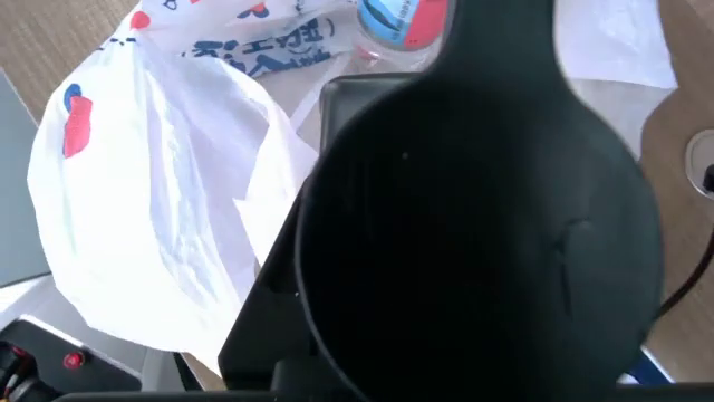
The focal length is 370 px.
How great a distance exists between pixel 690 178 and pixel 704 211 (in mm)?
27

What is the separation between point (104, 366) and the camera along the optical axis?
0.710 meters

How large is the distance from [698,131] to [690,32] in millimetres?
76

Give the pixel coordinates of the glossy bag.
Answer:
(146, 168)

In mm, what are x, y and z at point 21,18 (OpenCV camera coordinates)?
(-222, -120, 239)

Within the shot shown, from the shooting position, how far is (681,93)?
0.282m

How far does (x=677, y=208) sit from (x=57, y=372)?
98.8 centimetres

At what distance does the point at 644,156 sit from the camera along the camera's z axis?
10.74 inches

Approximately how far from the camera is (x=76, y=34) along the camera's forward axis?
240 mm

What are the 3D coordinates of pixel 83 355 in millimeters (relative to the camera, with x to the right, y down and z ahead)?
(-537, 308, 707)

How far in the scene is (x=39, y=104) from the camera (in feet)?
0.761

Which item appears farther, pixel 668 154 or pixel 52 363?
pixel 52 363

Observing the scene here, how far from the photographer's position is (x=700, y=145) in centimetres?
27.2

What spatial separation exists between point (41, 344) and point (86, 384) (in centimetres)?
11.7

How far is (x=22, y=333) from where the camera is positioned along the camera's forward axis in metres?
0.703

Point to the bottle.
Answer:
(397, 22)

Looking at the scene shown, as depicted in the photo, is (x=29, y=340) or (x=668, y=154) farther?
(x=29, y=340)

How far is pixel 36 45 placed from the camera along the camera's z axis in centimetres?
23.7
